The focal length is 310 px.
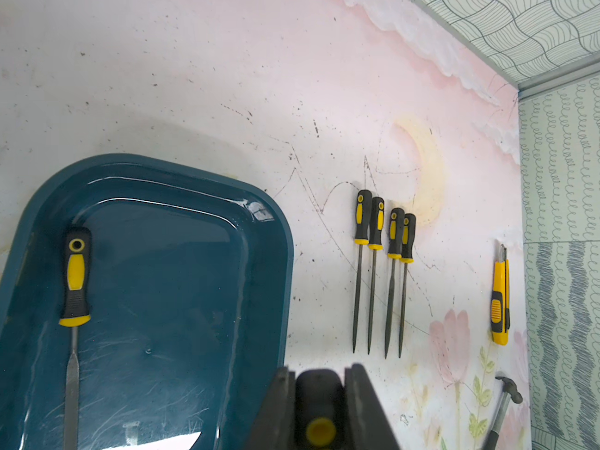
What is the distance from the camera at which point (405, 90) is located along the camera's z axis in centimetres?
44.7

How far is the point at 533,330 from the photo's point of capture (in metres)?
0.653

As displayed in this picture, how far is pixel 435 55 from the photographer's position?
498mm

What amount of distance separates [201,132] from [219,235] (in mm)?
90

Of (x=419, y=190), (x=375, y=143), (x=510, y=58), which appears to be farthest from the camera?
(x=510, y=58)

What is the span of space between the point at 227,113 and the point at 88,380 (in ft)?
0.748

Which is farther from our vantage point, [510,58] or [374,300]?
[510,58]

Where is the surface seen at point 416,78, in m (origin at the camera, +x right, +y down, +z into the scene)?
(0.183, -0.214, 0.464)

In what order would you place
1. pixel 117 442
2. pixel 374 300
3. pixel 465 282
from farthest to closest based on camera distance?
1. pixel 465 282
2. pixel 374 300
3. pixel 117 442

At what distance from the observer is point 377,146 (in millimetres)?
408

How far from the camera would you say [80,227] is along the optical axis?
0.226 metres

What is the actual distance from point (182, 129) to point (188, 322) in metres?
0.156

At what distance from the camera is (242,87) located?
31.1 cm

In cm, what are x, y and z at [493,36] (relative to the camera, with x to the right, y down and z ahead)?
(38.1, -34.6, 57.0)

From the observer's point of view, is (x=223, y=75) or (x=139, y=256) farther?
(x=223, y=75)

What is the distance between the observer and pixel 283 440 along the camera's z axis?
0.065 metres

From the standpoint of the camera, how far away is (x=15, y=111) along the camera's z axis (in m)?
0.222

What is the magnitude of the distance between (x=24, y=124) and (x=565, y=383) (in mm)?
879

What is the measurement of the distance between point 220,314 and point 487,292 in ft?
1.532

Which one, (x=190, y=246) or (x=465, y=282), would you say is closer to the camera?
(x=190, y=246)

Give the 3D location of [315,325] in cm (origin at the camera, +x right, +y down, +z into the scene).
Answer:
(1.8, 10.0, 34.0)

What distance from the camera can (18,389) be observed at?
211 mm

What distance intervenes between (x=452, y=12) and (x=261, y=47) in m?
0.418
